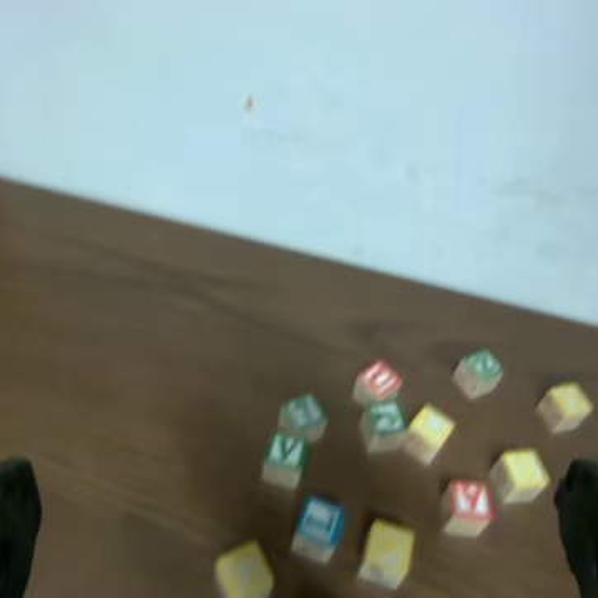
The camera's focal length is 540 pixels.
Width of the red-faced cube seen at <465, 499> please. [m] 0.037 m
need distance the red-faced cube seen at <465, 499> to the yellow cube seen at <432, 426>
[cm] 6.6 cm
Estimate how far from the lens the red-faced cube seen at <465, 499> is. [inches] 16.3 in
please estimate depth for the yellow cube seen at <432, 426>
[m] 0.459 m
